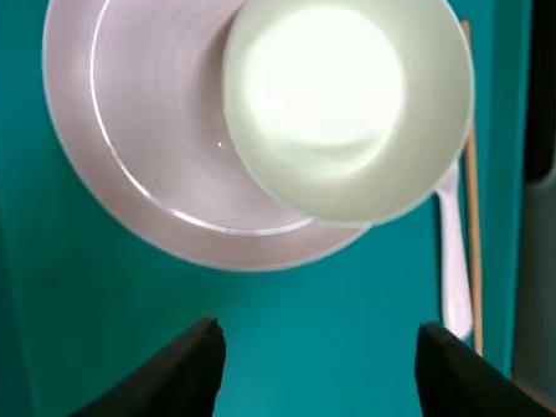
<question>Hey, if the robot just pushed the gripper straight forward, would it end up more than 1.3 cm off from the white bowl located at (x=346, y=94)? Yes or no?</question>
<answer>Yes.</answer>
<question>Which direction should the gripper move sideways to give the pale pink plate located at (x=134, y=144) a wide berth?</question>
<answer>right</answer>
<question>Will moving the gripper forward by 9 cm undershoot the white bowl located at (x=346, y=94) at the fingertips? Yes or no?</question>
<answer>Yes.</answer>
